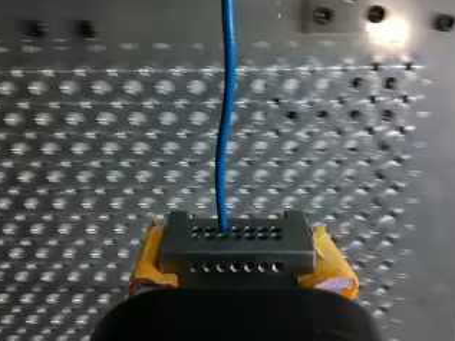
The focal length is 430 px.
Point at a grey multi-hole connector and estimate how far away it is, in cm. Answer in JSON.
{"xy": [254, 257], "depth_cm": 11.3}
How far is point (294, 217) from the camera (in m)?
0.128
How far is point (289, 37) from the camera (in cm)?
26.1
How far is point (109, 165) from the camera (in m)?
0.294
